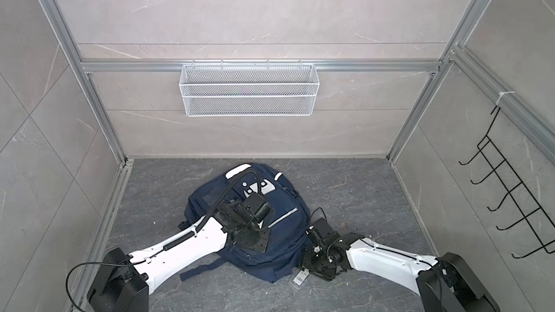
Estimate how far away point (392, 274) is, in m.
0.55
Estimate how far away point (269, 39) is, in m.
0.88
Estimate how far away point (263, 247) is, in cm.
72.5
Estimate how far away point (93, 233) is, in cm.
105.5
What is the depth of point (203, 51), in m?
0.91
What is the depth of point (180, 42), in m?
0.89
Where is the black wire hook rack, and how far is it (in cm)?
(551, 240), 59.1 cm
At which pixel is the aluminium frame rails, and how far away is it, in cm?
(460, 59), 84.2 cm
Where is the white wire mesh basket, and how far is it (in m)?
(203, 94), 0.956 m
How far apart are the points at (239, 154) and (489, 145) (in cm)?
84.3
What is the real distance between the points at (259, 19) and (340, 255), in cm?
69.8
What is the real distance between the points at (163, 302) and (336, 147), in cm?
90.5
